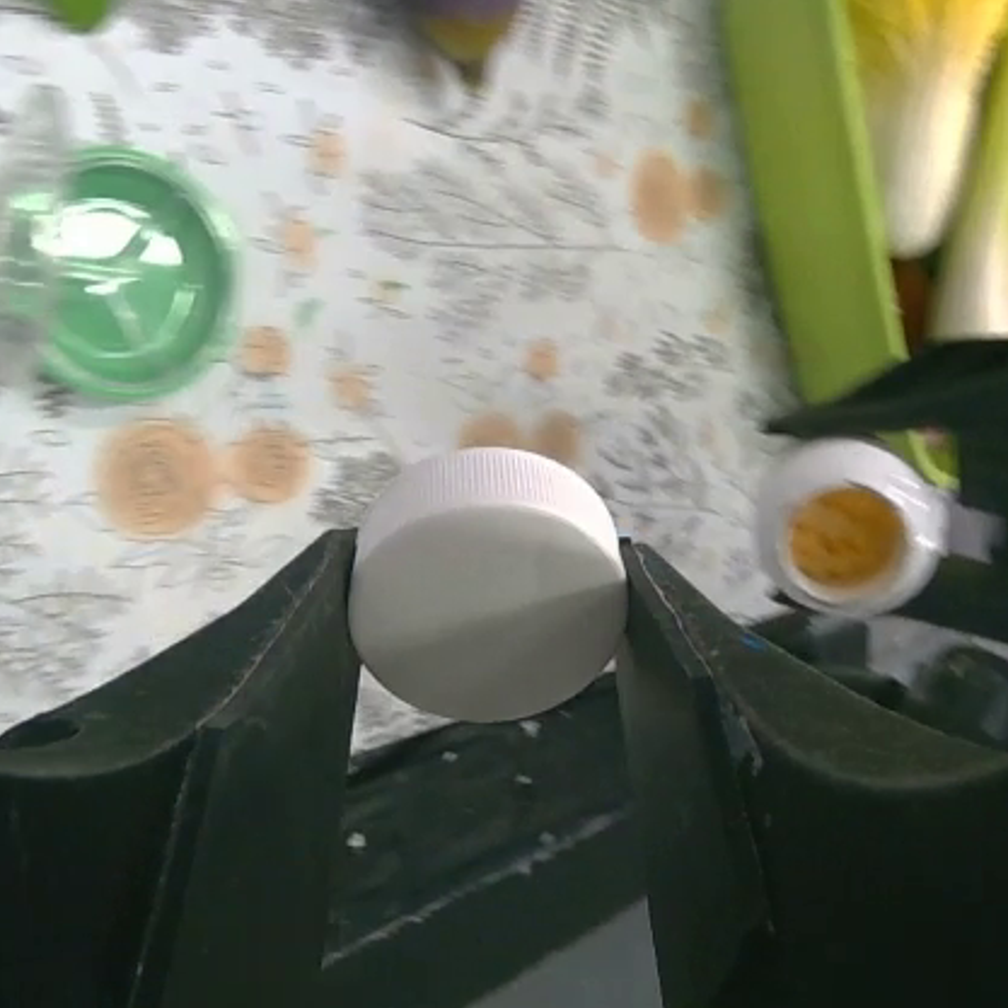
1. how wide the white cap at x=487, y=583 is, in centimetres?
Around 3.6 centimetres.
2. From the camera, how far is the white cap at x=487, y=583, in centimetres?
Around 12.6 centimetres.
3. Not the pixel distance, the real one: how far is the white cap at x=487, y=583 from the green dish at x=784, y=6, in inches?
Around 16.8 inches.
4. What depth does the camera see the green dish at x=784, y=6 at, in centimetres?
Around 45.5 centimetres.
